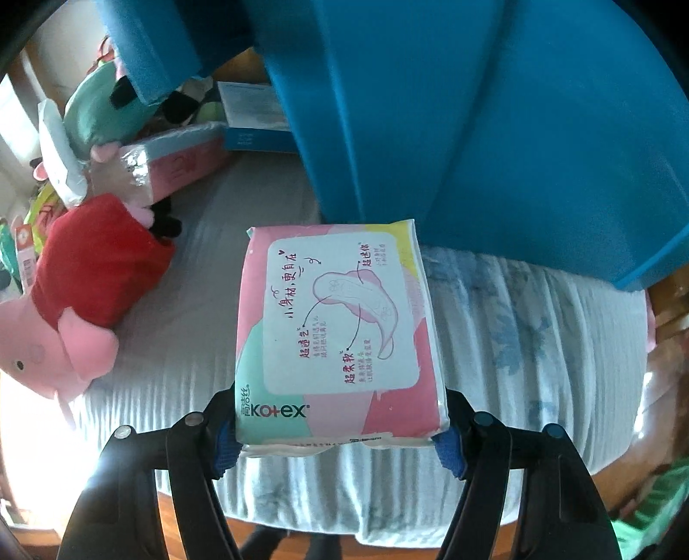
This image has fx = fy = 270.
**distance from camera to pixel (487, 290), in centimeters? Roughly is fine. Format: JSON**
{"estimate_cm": 18}

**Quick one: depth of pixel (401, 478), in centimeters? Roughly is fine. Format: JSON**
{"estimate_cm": 12}

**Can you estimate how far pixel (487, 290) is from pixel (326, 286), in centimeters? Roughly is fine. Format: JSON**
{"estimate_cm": 14}

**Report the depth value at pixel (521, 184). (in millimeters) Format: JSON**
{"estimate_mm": 114}

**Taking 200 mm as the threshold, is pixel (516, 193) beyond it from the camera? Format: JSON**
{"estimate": false}

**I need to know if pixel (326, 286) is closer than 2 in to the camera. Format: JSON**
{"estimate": false}

